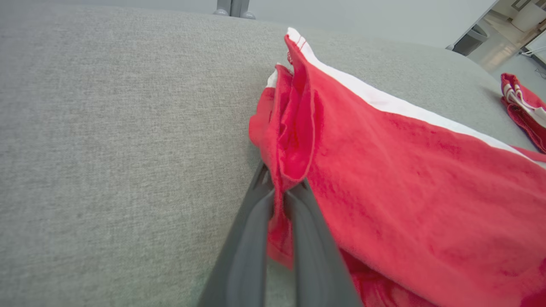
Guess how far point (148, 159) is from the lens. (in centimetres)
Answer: About 11.9 cm.
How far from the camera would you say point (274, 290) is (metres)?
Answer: About 0.104 m.
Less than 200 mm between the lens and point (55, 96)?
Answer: Yes.
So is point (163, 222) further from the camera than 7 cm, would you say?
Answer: Yes.
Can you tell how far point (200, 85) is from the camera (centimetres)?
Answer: About 16.0 cm.
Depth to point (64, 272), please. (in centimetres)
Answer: About 8.4 cm.
